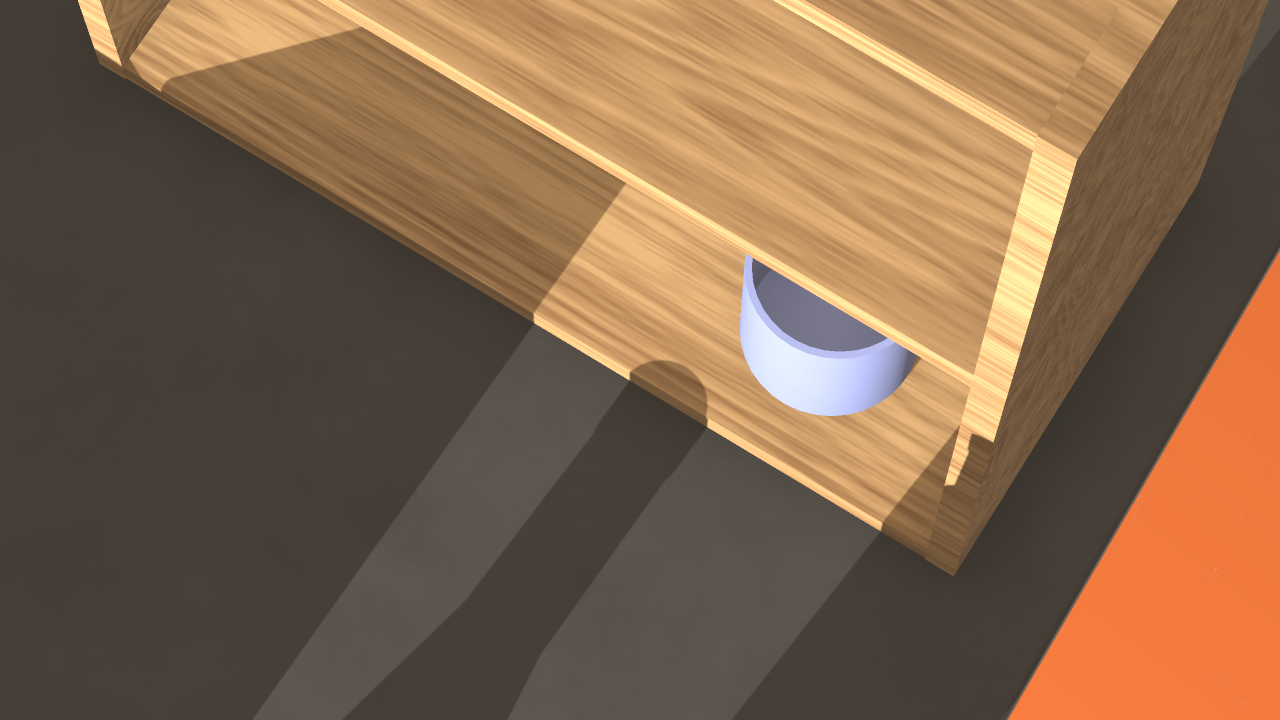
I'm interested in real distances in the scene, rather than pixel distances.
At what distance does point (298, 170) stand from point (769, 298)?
20.5cm

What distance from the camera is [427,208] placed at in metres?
1.735

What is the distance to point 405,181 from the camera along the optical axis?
68.44 inches

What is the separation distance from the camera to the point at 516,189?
1.737 metres

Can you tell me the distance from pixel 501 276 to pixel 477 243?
0.018 m

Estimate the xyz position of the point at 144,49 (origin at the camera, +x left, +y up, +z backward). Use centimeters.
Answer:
(20.9, 13.1, -175.6)

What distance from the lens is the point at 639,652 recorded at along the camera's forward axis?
1.693 meters

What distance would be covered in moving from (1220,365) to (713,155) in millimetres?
1251

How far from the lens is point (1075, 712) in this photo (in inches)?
102.92

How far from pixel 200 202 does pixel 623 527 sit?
8.95 inches

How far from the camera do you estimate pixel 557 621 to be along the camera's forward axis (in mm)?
1697

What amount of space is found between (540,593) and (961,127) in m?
0.320

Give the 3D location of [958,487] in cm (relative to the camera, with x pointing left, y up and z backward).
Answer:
(-12.2, -4.9, -158.7)

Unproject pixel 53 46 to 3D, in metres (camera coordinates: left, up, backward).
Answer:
(0.250, 0.133, -1.771)

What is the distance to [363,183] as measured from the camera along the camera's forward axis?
68.43 inches

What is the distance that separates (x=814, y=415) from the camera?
1708 millimetres

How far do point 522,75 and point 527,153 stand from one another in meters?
0.252

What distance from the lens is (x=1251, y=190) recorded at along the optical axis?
1.752m
